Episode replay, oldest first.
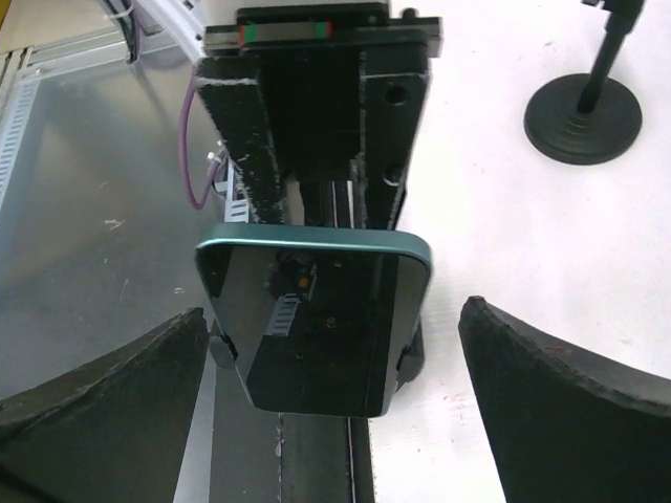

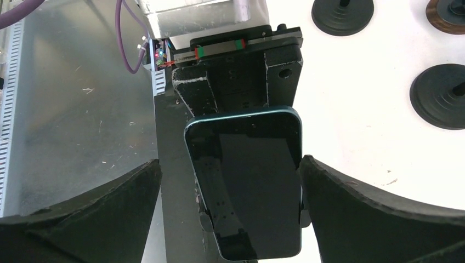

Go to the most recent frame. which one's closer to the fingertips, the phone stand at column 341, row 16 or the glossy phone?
glossy phone
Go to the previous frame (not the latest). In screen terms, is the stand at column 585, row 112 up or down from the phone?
up
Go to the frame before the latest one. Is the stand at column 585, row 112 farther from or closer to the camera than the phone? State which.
farther
